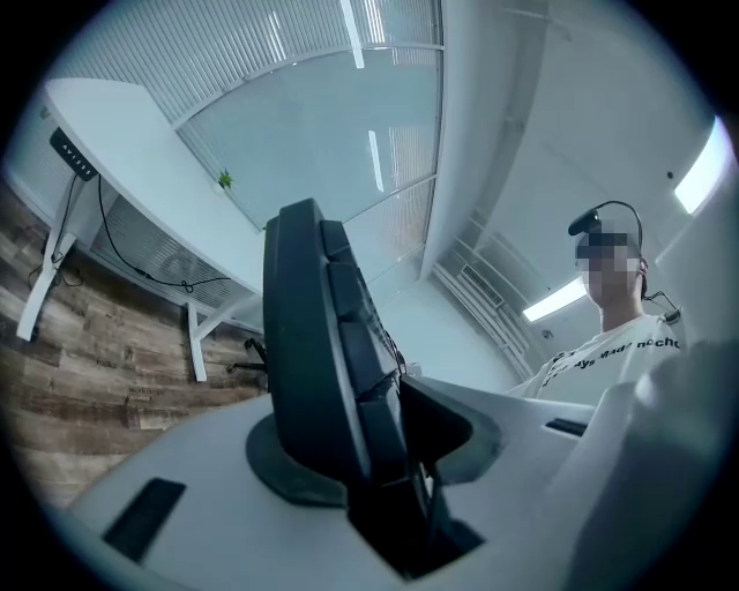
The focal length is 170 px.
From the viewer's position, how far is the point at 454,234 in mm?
2632

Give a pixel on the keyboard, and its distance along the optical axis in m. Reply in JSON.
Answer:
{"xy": [328, 345], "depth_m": 0.059}

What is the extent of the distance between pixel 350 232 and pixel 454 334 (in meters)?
2.636

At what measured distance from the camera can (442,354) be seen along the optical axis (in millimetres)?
2856

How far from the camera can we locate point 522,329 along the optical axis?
241.1 centimetres

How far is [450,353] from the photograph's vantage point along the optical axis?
9.360ft

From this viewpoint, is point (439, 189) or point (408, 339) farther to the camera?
point (408, 339)

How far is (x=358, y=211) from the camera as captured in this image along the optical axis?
128.9 centimetres

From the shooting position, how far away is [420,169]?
127.4cm

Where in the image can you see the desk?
[126, 151]

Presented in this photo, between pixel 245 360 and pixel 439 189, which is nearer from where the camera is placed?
pixel 245 360

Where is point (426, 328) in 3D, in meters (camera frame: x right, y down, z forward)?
(1.010, 0.655, 3.041)

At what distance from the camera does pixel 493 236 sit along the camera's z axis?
2.244 m

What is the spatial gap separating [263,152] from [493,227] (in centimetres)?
278.8

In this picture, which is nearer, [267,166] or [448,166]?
[267,166]

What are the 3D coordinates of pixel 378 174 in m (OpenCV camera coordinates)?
(0.053, -0.851, 1.120)

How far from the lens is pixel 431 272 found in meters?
3.386

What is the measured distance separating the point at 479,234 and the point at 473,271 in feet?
1.992

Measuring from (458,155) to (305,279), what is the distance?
1.989 meters
